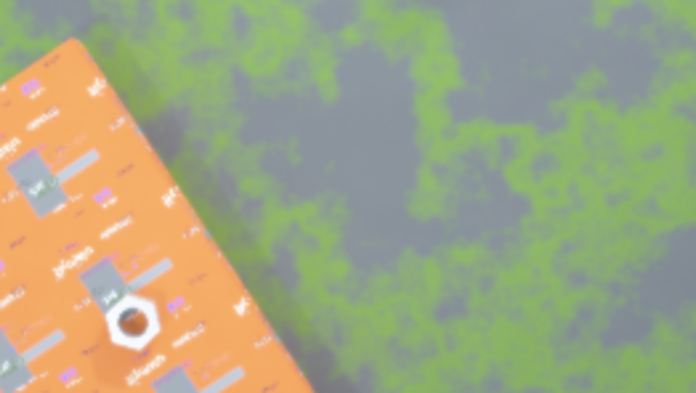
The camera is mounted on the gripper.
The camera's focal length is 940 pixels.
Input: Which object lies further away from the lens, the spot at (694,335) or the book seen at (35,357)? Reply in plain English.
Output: the spot at (694,335)
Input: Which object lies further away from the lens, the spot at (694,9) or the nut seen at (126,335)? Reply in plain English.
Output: the spot at (694,9)
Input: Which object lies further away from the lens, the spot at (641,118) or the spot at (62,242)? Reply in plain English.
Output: the spot at (641,118)
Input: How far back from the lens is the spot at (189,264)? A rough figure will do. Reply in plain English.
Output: Around 38 centimetres.
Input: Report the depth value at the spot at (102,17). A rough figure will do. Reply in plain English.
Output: Estimated at 40 centimetres.
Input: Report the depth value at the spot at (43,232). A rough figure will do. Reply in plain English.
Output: Looks like 37 centimetres.
